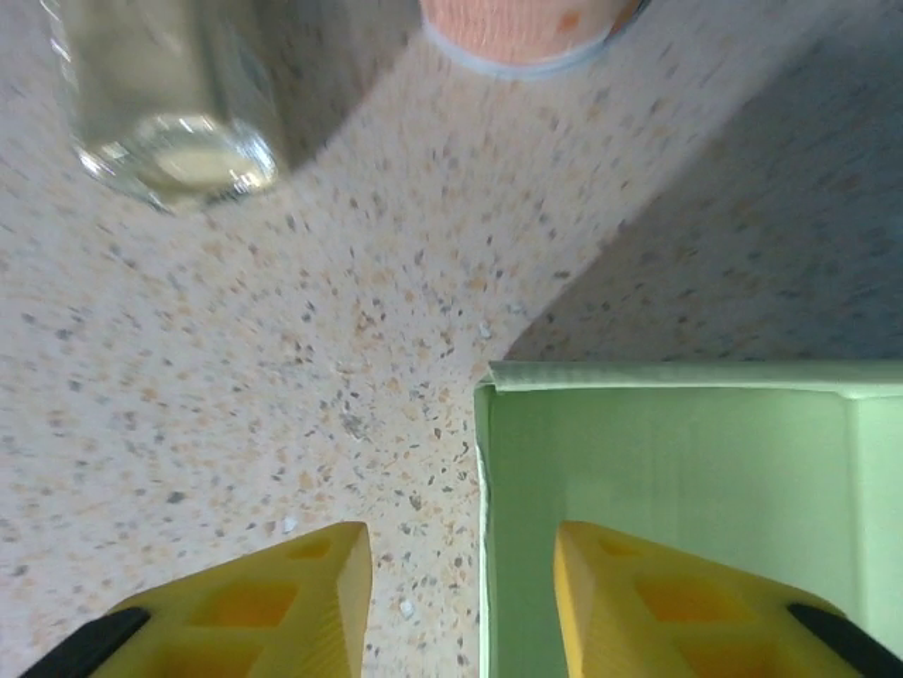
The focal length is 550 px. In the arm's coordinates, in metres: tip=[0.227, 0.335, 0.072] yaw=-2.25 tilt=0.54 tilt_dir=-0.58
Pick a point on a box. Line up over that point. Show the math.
Box: at (759, 466)
Where the gripper would land: (475, 486)
Offset right in the image: about 0.078 m
Offset up in the image: about 0.005 m
Image right, in the arm's axes = (cos(yaw), sin(yaw)) = (cos(-2.25), sin(-2.25)) = (-0.628, -0.778)
Image up, in the arm's axes = (-sin(yaw), cos(yaw)) = (0.778, -0.628)
Move = offset right * image right + offset up * image up = 0.078 * (-0.628, -0.778) + 0.005 * (0.778, -0.628) = (-0.045, -0.064) m
Goal = tip + move = (0.227, 0.335) + (-0.045, -0.064) = (0.182, 0.271) m
Length of the move = sqrt((-0.045)^2 + (-0.064)^2) = 0.078 m
Lined up to begin with (within 0.02 m)? 0.078 >= 0.02, so no
